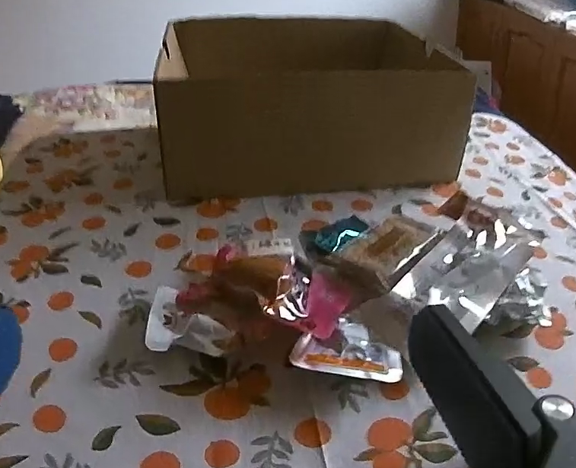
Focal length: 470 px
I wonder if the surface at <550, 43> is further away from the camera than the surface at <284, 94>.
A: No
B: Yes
B
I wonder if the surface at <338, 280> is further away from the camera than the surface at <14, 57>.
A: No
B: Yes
A
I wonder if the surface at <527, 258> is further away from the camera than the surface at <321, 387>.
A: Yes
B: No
A
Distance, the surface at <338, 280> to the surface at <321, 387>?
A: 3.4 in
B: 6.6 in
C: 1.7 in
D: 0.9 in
A
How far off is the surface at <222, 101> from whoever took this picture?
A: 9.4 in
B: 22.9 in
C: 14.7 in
C
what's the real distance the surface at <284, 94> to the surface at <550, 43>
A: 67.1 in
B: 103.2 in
A
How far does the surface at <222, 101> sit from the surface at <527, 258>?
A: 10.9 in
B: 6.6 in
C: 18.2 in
A
